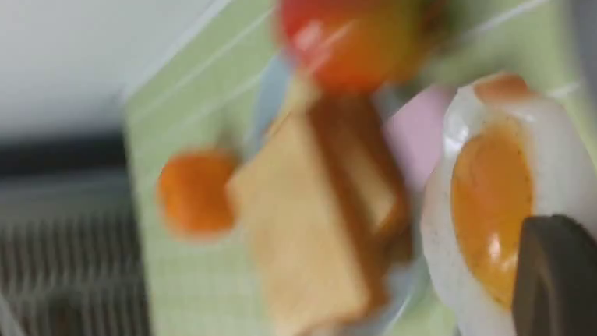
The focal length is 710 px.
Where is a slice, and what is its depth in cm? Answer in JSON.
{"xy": [315, 252], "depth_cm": 36.8}
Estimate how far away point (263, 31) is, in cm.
50.4
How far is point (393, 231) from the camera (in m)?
0.351
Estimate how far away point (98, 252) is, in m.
1.006
